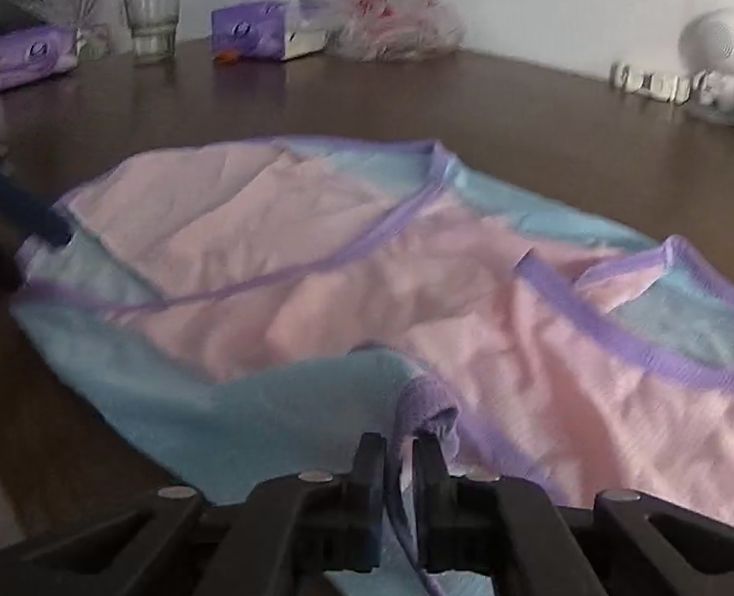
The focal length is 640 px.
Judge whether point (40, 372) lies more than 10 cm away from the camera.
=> Yes
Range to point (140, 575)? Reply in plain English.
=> It's roughly 6.6 cm from the lens.
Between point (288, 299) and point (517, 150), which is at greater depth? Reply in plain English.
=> Point (517, 150) is the more distant one.
